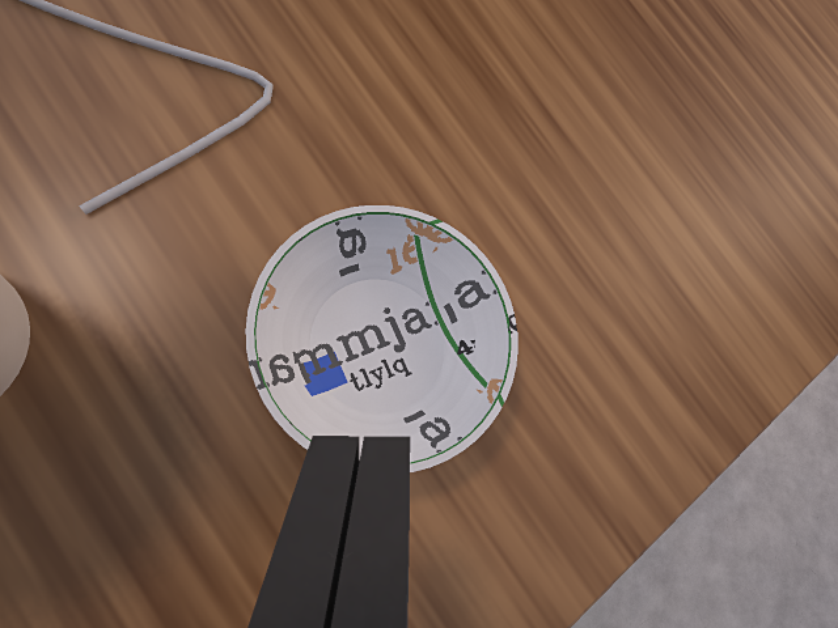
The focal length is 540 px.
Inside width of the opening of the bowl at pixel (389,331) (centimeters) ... 8.6
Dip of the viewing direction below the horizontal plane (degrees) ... 70
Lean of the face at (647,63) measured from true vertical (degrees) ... 90
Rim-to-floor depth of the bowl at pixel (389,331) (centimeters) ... 2.1
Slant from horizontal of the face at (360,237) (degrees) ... 50
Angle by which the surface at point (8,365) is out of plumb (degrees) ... 7
